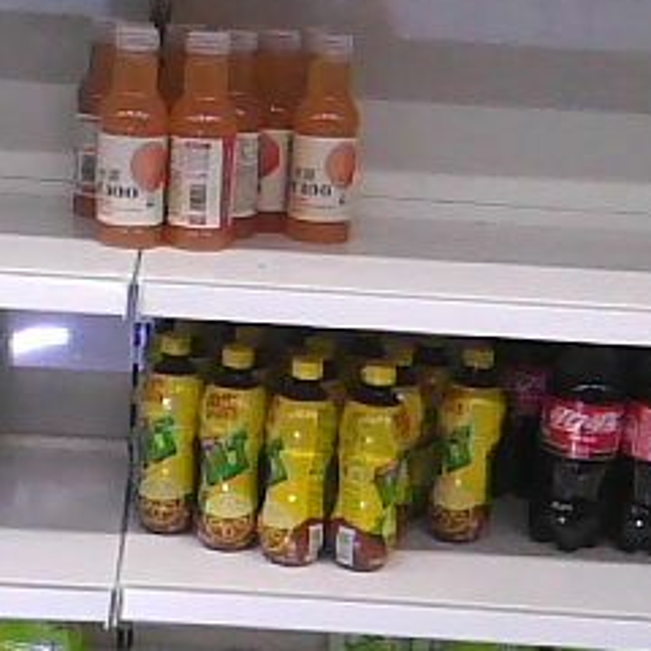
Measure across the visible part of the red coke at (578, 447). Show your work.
Real size ≈ 7.7 cm
Endpoints: (537, 441), (615, 453)
Apparent size = √((615 - 537)² + (453 - 441)²) = 79 px
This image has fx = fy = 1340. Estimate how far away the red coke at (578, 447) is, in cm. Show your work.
Depth = focal length × real size / apparent size = 1340 × 7.7 / 79 = 130.6 cm
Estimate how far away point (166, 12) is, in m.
1.414
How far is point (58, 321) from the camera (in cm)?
154.3
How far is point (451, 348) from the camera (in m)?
1.359
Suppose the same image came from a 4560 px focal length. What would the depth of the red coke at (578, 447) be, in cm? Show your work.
Depth = focal length × real size / apparent size = 4560 × 7.7 / 79 = 444.5 cm
